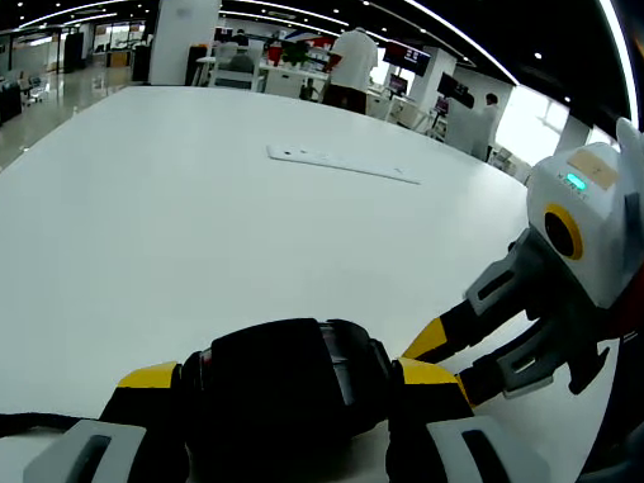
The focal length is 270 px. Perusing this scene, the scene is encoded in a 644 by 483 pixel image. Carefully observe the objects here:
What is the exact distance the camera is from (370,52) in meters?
2.202

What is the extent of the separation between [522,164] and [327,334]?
559.0 centimetres

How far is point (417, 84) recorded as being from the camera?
5076 millimetres

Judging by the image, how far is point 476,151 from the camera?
1470 millimetres

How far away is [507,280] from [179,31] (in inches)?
221.82

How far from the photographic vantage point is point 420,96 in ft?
16.662

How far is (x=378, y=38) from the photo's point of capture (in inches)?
195.17

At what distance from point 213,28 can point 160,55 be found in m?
1.130

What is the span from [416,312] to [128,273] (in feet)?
0.793

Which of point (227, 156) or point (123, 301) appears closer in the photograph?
point (123, 301)

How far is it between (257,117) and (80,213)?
1.491 ft

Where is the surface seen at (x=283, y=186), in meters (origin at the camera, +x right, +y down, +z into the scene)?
(-0.048, -0.068, 0.327)

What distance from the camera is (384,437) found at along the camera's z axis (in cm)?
13.2

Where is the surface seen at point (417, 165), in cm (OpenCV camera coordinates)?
(23.8, -18.3, 61.4)

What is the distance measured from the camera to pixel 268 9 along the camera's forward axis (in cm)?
446.9

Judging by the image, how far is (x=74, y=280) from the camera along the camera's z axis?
0.136 meters

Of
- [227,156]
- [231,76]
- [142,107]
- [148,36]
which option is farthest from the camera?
[148,36]

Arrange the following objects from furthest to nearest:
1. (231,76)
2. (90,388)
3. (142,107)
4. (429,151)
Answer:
(231,76) > (429,151) > (142,107) > (90,388)

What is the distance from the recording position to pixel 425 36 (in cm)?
441.2

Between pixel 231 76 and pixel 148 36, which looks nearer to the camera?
pixel 231 76

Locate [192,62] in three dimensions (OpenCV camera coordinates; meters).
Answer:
(-2.302, -3.281, 3.700)

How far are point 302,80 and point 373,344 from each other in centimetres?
336.1

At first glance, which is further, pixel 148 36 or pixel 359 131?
pixel 148 36
